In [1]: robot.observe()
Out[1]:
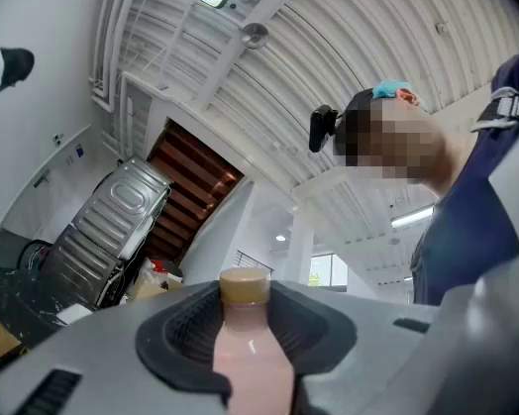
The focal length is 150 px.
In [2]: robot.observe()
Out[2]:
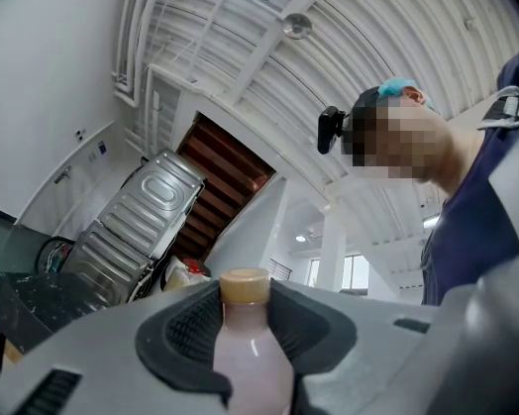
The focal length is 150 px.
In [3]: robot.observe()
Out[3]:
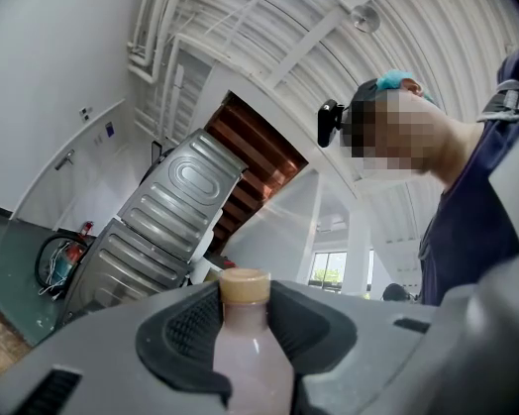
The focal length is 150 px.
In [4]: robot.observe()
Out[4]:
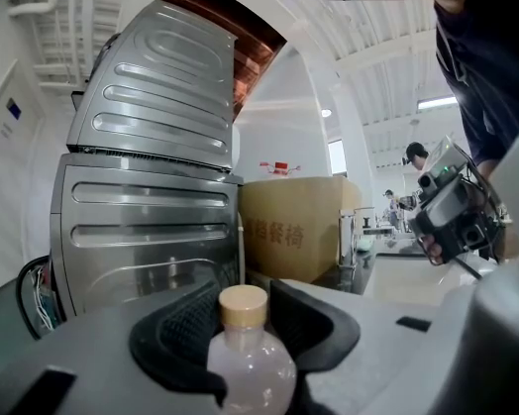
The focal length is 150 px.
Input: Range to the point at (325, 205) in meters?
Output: 0.51 meters
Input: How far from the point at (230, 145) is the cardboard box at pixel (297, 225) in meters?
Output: 0.39 meters
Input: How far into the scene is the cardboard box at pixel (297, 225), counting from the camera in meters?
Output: 0.58 meters
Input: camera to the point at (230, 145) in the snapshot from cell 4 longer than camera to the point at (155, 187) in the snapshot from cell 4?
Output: yes
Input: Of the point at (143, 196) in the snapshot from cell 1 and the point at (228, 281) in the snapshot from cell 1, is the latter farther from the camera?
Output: no
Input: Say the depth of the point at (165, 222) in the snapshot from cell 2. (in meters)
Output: 0.98 meters
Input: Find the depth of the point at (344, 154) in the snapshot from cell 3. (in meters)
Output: 1.71 meters
